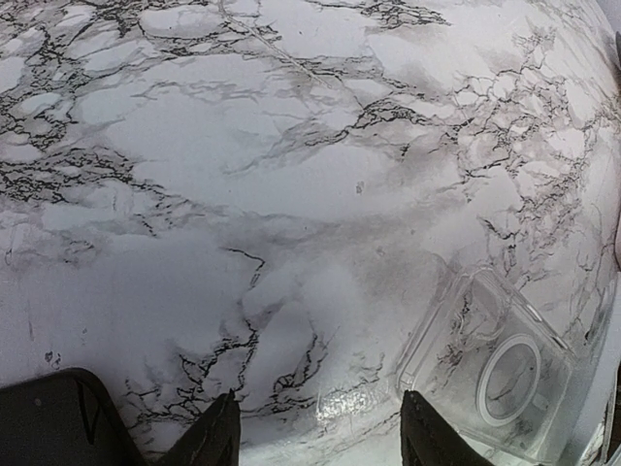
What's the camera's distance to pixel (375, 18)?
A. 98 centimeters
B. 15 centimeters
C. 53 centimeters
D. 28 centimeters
B.

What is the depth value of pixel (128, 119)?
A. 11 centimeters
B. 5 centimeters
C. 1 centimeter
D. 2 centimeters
A.

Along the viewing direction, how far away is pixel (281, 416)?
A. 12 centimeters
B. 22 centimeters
A.

